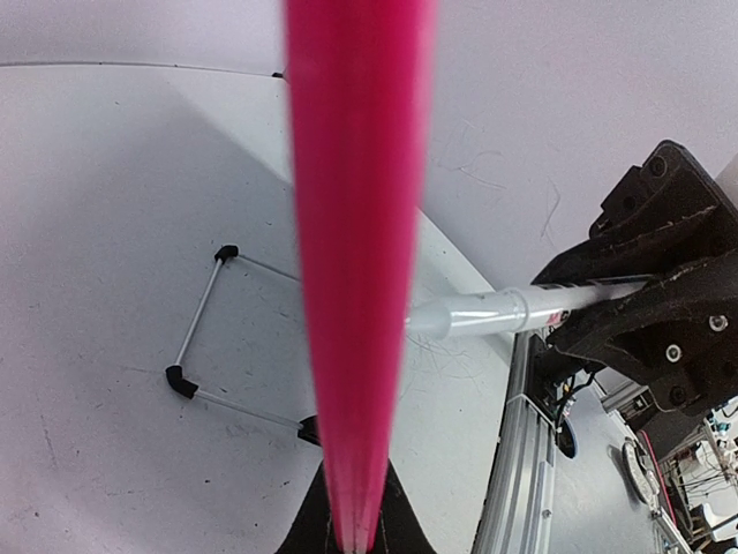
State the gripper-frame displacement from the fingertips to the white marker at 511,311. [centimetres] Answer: Right by 2.8 centimeters, up by 5.1 centimeters, back by 0.4 centimeters.
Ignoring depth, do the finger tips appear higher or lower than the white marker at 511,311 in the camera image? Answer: Lower.
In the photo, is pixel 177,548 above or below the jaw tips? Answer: Below.
